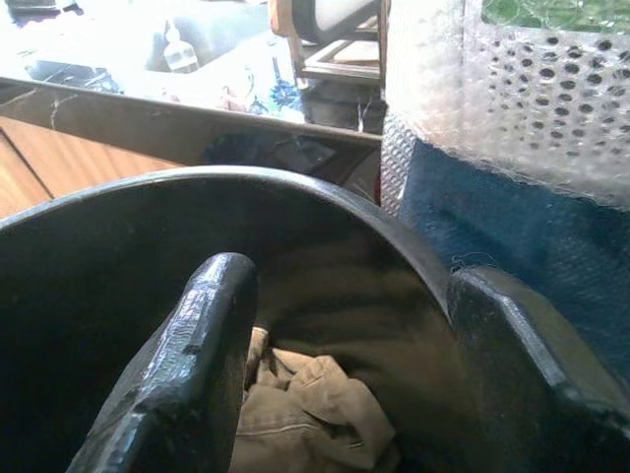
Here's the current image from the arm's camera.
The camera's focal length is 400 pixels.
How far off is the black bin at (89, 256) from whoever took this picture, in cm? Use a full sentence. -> The distance from the camera to the black bin at (89, 256) is 23.6 centimetres.
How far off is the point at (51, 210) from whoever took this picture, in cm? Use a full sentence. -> The distance from the camera to the point at (51, 210) is 21.1 centimetres.
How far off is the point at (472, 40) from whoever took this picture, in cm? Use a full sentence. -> The distance from the camera to the point at (472, 40) is 16.3 centimetres.
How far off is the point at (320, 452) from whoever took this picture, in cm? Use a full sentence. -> The distance from the camera to the point at (320, 452) is 24.3 centimetres.
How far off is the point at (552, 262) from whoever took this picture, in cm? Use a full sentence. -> The distance from the camera to the point at (552, 262) is 21.3 centimetres.
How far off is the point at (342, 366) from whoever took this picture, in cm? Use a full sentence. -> The distance from the camera to the point at (342, 366) is 26.1 centimetres.
